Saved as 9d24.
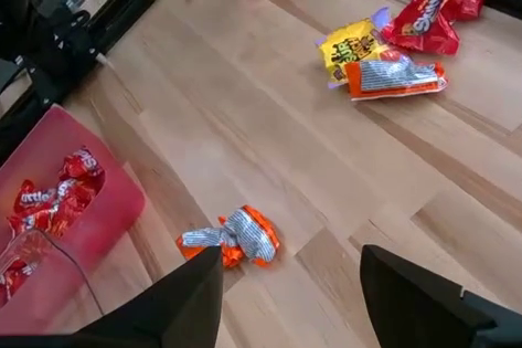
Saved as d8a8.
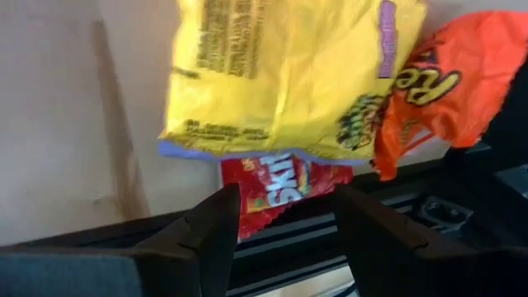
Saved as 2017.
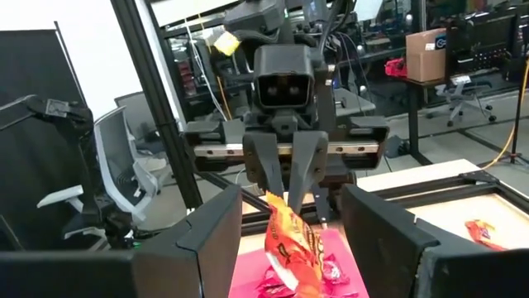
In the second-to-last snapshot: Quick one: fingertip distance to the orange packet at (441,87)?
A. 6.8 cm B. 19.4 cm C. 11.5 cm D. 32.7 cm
A. 6.8 cm
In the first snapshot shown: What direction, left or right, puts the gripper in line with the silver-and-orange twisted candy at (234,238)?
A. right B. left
B. left
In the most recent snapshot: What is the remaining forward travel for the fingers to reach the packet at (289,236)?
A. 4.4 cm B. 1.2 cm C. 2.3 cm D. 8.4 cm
A. 4.4 cm
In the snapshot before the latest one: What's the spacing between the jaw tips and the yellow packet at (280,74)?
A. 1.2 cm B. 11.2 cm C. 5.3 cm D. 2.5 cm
C. 5.3 cm
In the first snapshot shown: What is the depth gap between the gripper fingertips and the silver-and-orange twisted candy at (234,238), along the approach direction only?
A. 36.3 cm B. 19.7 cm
B. 19.7 cm
